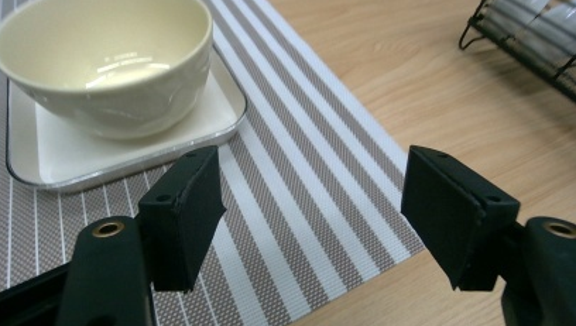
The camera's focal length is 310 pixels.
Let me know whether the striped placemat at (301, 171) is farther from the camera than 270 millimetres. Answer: no
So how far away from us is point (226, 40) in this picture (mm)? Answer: 295 millimetres
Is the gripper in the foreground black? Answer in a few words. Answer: Yes, it is black.
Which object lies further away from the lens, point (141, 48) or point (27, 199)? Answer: point (141, 48)
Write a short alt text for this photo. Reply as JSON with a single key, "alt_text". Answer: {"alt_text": "Black gripper fingers above a striped placemat, with a cream bowl on a white tray at the upper left"}
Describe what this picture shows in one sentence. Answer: A cream bowl sits on a white tray on a grey and white striped placemat, on a wooden table, with black gripper fingers in the foreground and part of a dark wire rack at the upper right.
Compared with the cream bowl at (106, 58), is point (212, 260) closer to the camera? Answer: yes
